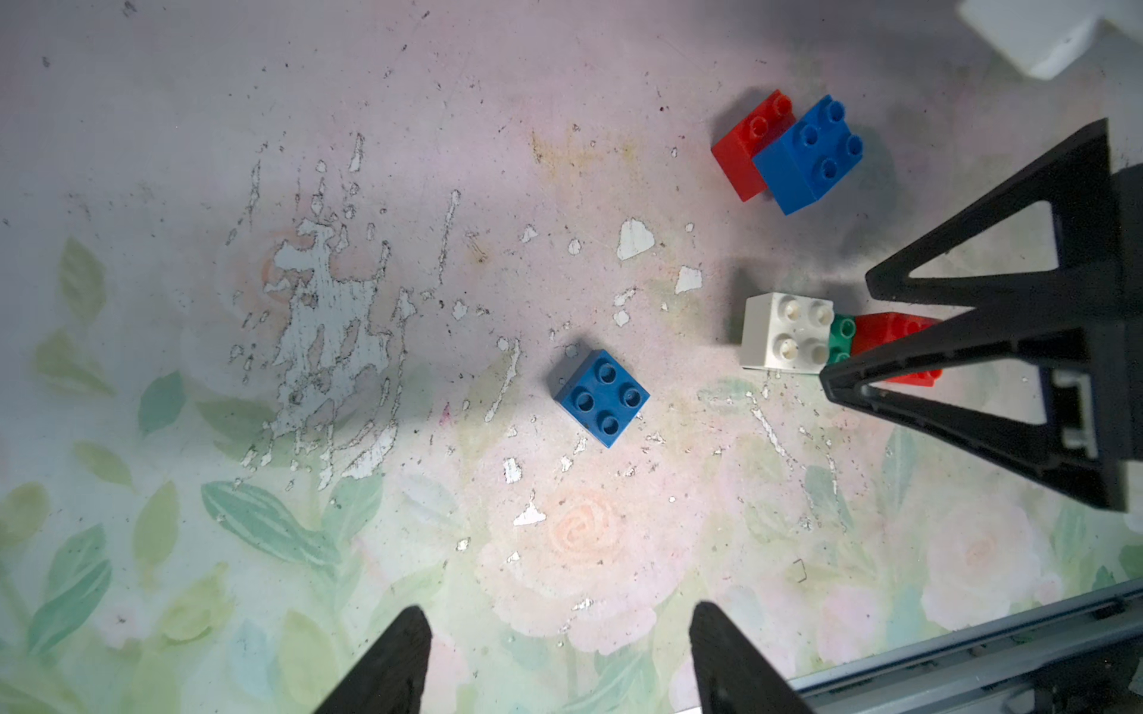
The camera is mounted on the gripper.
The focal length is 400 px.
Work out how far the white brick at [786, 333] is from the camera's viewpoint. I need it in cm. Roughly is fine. 19
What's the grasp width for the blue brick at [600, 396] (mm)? 34
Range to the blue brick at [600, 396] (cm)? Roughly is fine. 18
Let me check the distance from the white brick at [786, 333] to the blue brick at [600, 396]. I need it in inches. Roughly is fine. 4
